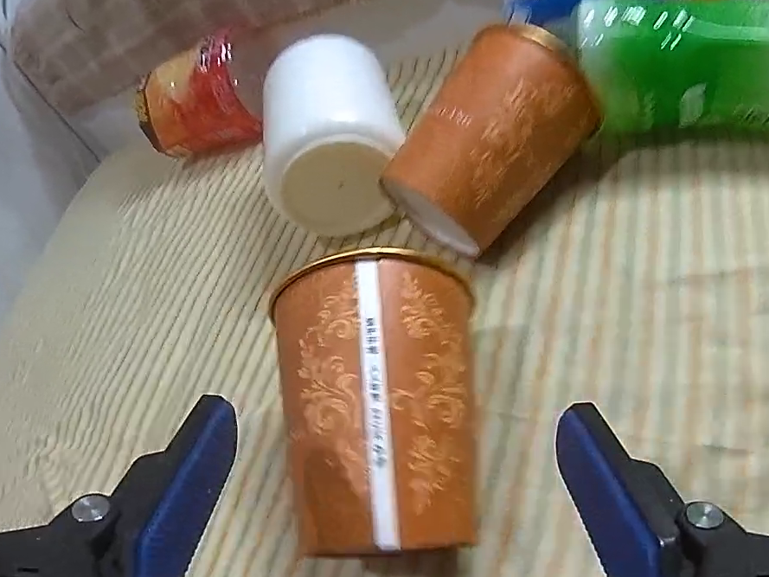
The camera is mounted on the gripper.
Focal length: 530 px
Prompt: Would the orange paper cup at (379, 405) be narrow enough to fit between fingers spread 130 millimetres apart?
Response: Yep.

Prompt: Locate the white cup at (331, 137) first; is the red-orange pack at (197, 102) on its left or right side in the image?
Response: Left.

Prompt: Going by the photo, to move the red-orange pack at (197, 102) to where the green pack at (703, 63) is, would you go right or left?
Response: Right.

